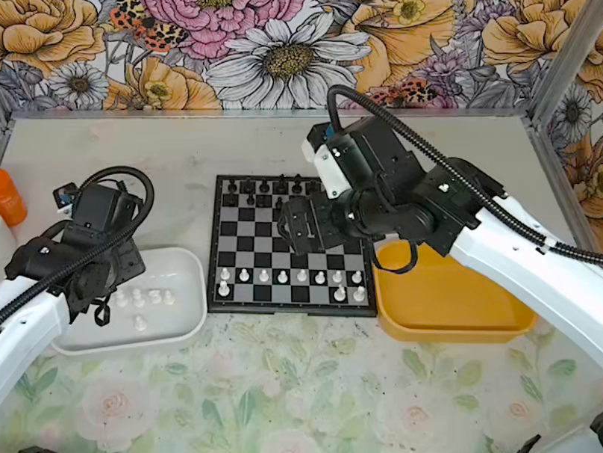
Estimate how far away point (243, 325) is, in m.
0.93
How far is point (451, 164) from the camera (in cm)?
54.3
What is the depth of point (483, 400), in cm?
85.5
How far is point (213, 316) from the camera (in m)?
0.94
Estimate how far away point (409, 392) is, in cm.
86.0
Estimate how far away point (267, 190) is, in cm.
109.3
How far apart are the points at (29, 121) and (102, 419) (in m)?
0.69
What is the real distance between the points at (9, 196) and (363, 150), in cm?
70.2
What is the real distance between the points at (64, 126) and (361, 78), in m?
0.66
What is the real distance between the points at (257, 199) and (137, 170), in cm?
40.1
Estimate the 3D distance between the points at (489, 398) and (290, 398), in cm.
30.1
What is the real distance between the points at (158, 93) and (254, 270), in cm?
48.9
